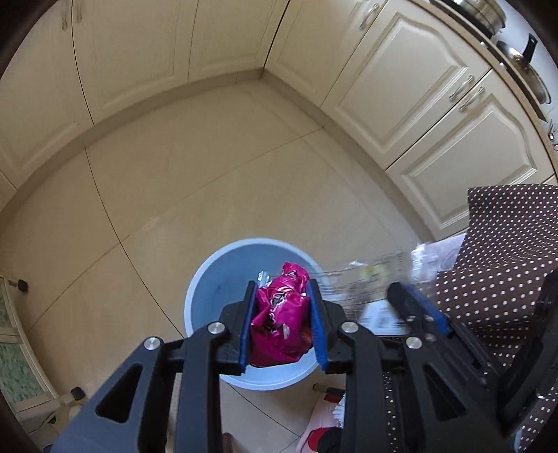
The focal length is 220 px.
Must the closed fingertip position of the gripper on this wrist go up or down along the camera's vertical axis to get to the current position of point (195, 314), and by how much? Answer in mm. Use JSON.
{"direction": "down", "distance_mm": 88}

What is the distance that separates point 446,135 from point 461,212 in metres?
0.310

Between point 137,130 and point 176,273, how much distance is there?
0.583 meters

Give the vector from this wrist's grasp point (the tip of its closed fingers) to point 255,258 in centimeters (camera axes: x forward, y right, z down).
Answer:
(26.5, -4.8, 1.3)

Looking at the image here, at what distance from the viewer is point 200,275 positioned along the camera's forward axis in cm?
29.5

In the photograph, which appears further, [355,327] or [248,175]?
[248,175]

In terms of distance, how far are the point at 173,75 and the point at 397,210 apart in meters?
1.123

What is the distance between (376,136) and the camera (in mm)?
748

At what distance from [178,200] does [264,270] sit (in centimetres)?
35.9

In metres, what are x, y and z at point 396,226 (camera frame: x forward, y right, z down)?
(0.847, 0.505, -0.030)

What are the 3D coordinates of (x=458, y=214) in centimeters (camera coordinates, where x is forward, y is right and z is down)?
(64.3, 70.9, -7.5)

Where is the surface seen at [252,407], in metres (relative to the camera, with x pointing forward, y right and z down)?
(0.438, -0.079, 0.476)

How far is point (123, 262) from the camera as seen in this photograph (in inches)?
18.66

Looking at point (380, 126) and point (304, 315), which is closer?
point (304, 315)

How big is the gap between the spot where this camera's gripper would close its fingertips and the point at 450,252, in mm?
395

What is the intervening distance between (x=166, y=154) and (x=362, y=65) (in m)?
0.792

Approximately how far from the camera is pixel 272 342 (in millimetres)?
91

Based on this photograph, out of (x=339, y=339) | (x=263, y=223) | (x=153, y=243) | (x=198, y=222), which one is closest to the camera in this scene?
(x=339, y=339)

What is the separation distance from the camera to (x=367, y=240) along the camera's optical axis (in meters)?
0.762

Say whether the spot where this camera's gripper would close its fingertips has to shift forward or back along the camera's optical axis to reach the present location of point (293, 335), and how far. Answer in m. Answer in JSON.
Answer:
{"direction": "back", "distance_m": 0.038}

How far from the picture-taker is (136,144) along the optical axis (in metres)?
0.605

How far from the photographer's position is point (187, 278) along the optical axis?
1.715ft

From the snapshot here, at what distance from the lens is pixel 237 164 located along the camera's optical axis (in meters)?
0.702

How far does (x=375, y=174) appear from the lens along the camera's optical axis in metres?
0.875

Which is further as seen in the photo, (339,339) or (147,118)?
(147,118)

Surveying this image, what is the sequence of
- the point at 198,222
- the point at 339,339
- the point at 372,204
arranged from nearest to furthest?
the point at 339,339 → the point at 198,222 → the point at 372,204

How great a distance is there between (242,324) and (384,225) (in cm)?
86.7
